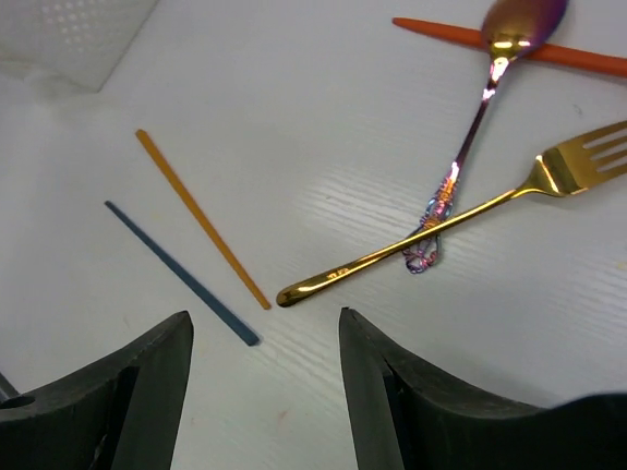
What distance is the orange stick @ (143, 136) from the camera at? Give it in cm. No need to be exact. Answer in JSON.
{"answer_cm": 34}
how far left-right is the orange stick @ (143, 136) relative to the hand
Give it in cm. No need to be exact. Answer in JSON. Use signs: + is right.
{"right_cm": -10}
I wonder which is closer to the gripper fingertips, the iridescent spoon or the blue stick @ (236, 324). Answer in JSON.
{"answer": "blue stick"}
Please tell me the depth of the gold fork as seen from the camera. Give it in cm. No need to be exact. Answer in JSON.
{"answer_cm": 19}
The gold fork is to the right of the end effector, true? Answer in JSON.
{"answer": true}
